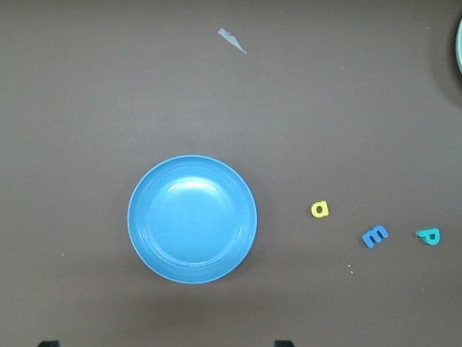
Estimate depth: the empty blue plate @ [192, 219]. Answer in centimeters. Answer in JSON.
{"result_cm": 56.9}
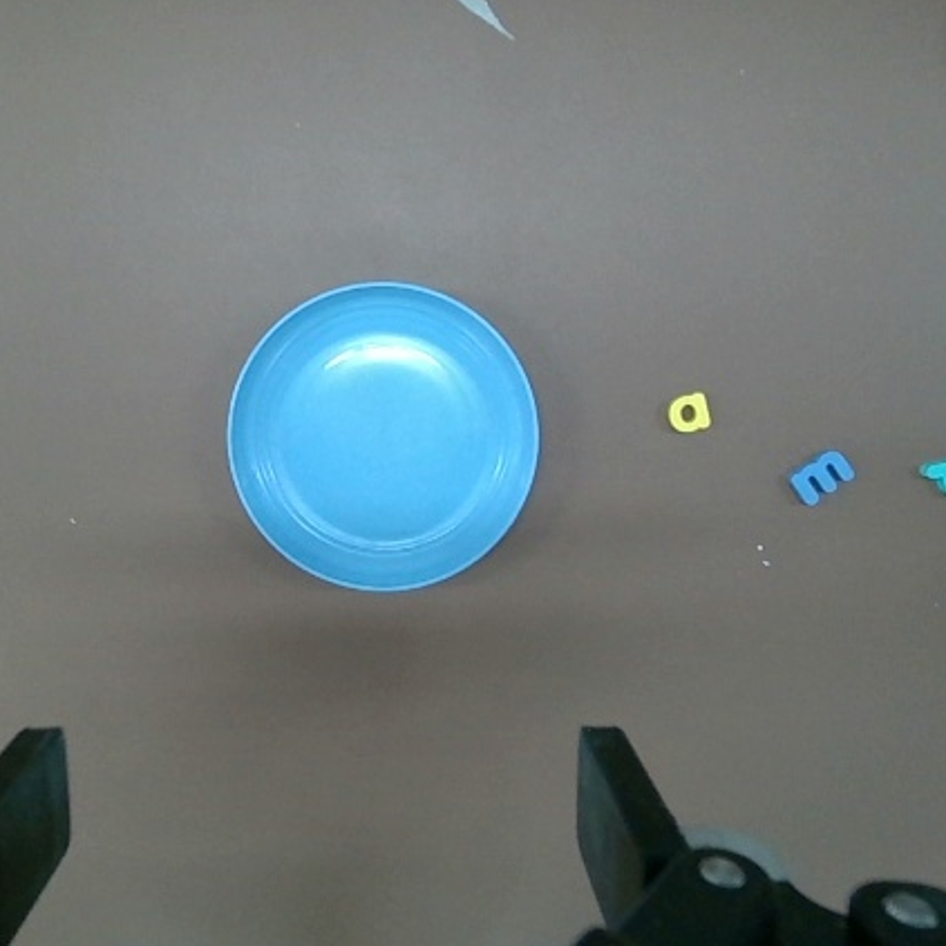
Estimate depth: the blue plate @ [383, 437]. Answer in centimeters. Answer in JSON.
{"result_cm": 56.9}
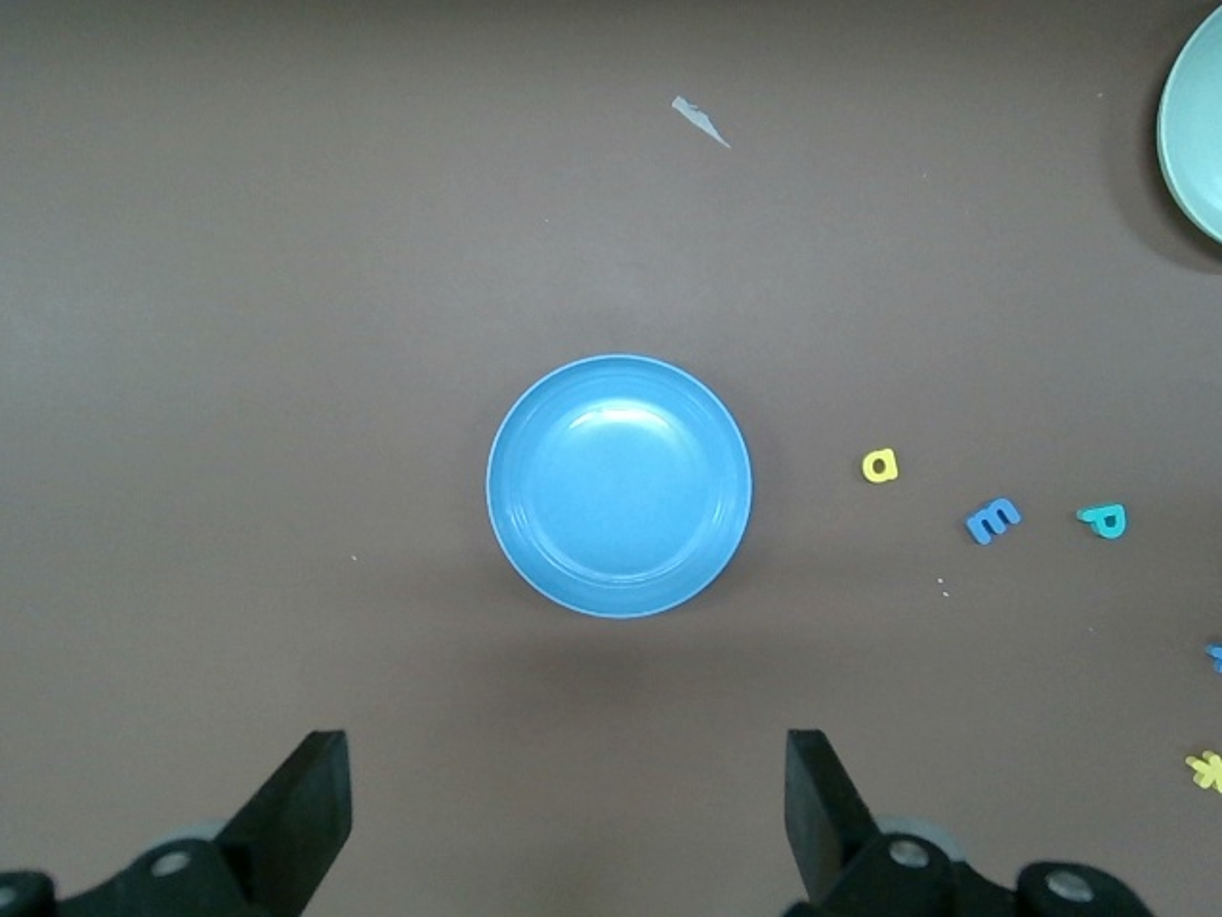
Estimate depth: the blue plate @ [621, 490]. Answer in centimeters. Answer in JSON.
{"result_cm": 57.0}
